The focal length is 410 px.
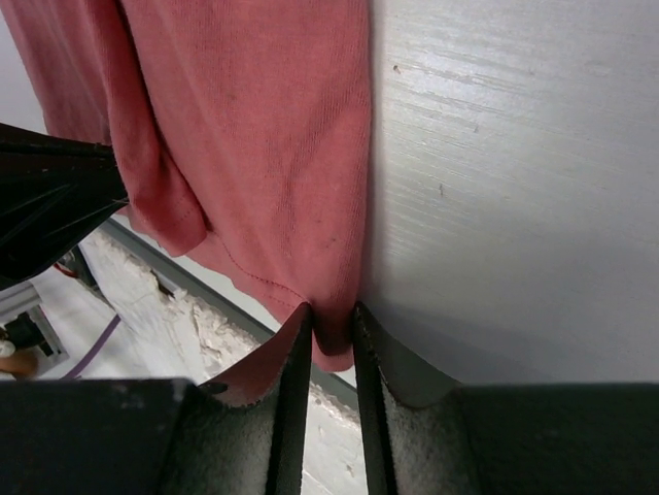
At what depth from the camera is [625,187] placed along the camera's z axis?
0.249ft

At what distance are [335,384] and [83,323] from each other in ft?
1.643

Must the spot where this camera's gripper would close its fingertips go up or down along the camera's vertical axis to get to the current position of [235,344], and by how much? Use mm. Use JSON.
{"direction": "down", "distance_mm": 32}

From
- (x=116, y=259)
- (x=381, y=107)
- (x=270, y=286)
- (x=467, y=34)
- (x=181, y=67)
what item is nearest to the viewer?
(x=467, y=34)

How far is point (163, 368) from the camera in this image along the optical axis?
36.7cm

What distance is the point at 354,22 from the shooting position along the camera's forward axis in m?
0.093

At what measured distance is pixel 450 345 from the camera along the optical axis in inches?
4.97

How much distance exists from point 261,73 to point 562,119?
7.6 cm

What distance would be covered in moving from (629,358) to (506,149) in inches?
2.18

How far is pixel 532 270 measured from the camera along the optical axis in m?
0.096

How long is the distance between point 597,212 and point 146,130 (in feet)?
0.502

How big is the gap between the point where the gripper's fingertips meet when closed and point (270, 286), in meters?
0.028

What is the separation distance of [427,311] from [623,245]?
5.7 cm

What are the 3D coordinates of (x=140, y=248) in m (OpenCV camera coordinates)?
(-0.133, -0.004, 0.271)

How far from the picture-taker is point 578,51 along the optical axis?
7.1cm

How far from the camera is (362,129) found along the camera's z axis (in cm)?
10.5

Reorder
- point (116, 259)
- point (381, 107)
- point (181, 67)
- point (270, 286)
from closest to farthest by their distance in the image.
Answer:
1. point (381, 107)
2. point (181, 67)
3. point (270, 286)
4. point (116, 259)

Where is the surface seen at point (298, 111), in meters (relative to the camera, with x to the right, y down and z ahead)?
(-0.011, -0.038, 0.109)

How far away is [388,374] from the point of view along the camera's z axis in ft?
0.270

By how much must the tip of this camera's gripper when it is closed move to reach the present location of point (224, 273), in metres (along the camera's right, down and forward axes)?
(-0.051, -0.009, 0.040)

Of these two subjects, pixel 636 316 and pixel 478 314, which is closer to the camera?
pixel 636 316

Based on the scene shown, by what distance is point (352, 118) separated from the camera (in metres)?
0.104

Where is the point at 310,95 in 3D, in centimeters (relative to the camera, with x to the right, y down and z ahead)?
(-0.7, -4.1, 10.5)

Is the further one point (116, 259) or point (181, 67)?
point (116, 259)

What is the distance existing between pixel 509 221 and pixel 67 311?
666 mm

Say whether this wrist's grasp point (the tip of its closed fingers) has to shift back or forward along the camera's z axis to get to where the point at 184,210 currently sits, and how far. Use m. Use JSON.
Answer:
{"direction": "forward", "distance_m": 0.022}
